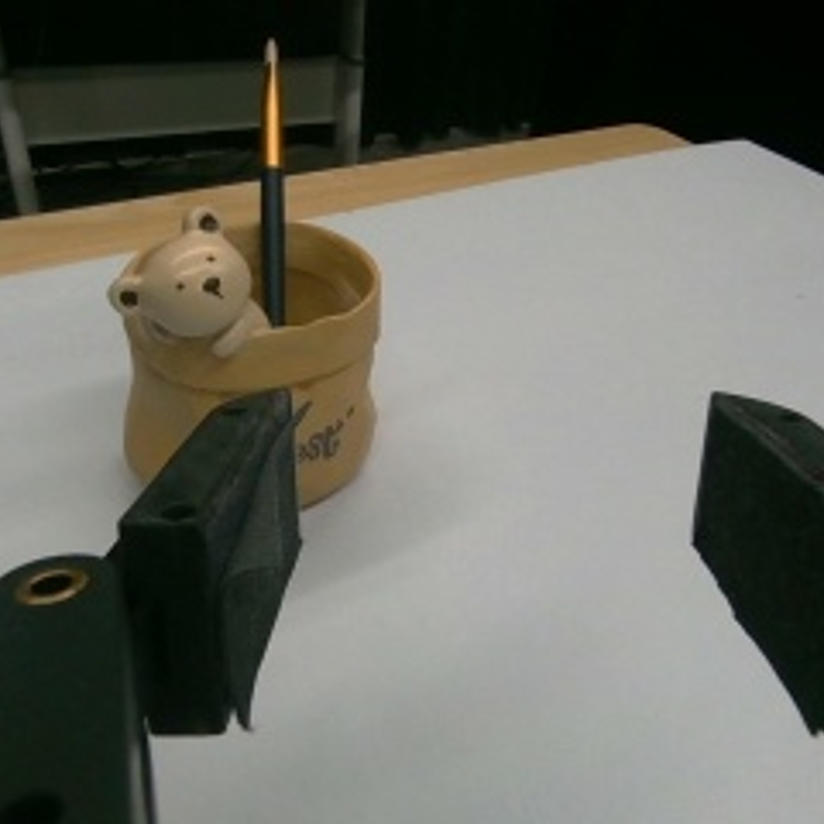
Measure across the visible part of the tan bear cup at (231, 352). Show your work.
Physical span ≈ 7.2 cm
Edge pixels: (127, 336), (368, 375)
Apparent span = √((368 − 127)² + (375 − 336)²) = 244 px
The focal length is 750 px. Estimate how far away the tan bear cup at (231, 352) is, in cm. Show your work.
Depth = focal length × physical span / apparent span = 750 × 7.2 / 244 = 22.1 cm
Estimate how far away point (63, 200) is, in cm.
180.0
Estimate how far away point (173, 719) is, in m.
0.076
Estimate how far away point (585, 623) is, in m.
0.239
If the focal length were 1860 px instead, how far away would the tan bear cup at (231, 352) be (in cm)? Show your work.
Depth = focal length × physical span / apparent span = 1860 × 7.2 / 244 = 54.9 cm
